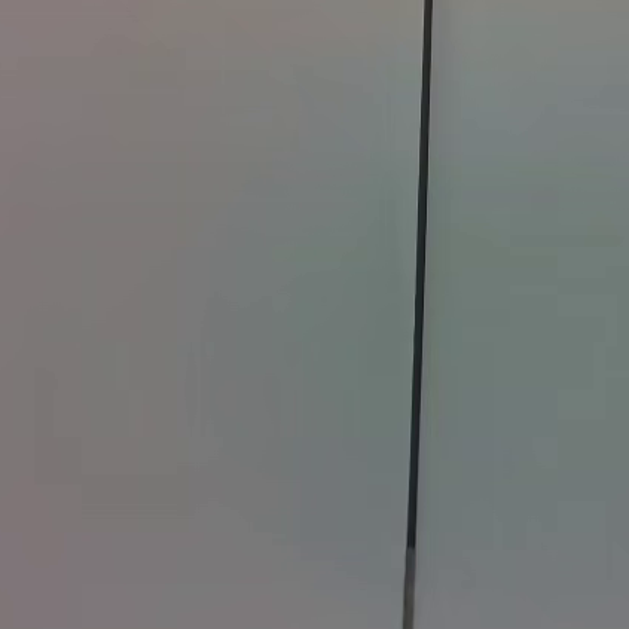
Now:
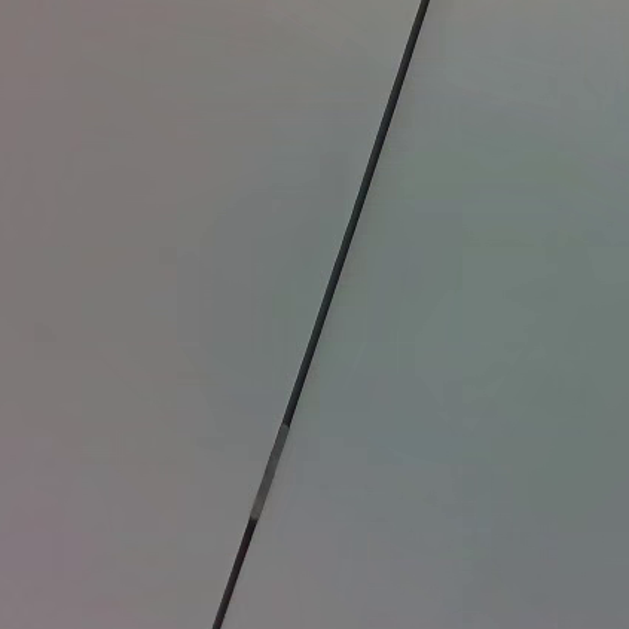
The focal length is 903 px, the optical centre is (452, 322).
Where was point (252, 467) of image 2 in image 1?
[391, 599]
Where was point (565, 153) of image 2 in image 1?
[610, 183]
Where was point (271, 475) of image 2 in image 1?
[412, 601]
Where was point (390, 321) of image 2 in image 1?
[484, 409]
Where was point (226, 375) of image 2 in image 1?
[339, 512]
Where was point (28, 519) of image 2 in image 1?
out of view
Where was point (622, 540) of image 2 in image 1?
out of view
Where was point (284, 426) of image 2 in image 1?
[410, 549]
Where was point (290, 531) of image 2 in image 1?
out of view
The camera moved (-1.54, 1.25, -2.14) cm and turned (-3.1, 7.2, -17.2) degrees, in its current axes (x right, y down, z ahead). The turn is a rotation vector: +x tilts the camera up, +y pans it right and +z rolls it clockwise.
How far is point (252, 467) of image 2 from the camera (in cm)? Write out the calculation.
Same point in image 1: (391, 599)
Lens distortion: small
Corrected for the turn = (391, 599) rotated by (3.1, -7.2, 17.2) degrees = (206, 505)
Parallax in x = 206 - 252 = -46 px
Pixels from centre = 206 - 452 = -246 px
Depth = (focal length · move right - pixels from centre · move ahead) / parallax = (903 · (-1.54) - (-246) · (-2.14)) / (-46) = (-1390.62 - 526.44) / (-46) = -1917.06 / (-46) = 41.7 cm
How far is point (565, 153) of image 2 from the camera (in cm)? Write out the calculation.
Same point in image 1: (610, 183)
Lens distortion: small
Corrected for the turn = (610, 183) rotated by (3.1, -7.2, 17.2) degrees = (538, 172)
Parallax in x = 538 - 565 = -27 px
Pixels from centre = 538 - 452 = 86 px
Depth = (focal length · move right - pixels from centre · move ahead) / parallax = (903 · (-1.54) - 86 · (-2.14)) / (-27) = (-1390.62 - (-184.04)) / (-27) = -1206.58 / (-27) = 44.7 cm
